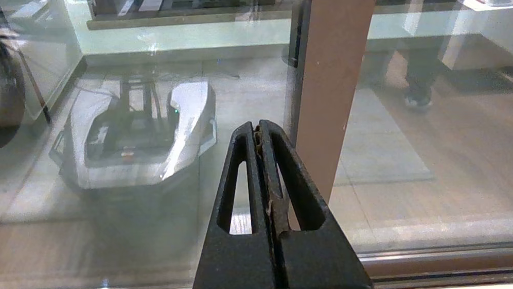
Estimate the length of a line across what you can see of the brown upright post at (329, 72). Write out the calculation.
Actual size ≈ 10.0 cm
Opposite edges: (297, 65), (358, 78)
Size in pixels = √((358 - 297)² + (78 - 65)²) = 62 px
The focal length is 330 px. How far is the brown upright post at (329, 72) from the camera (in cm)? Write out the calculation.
Distance from the camera = focal length × actual size / size in pixels = 330 × 10.0 / 62 = 53.2 cm
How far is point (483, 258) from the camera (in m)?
1.226
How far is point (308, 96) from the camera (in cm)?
55.5
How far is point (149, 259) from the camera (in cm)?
106.5
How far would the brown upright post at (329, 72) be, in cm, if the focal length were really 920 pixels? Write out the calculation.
Distance from the camera = focal length × actual size / size in pixels = 920 × 10.0 / 62 = 148.4 cm
